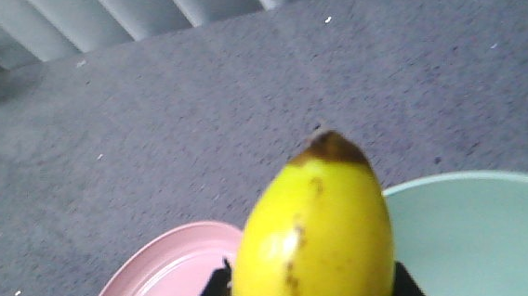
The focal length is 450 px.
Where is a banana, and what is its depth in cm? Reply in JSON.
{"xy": [313, 276], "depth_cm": 7.9}
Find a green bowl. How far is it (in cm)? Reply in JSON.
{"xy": [488, 241], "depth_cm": 23.5}
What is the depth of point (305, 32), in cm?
54.6
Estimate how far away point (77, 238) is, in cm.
53.3
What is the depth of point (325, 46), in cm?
50.9
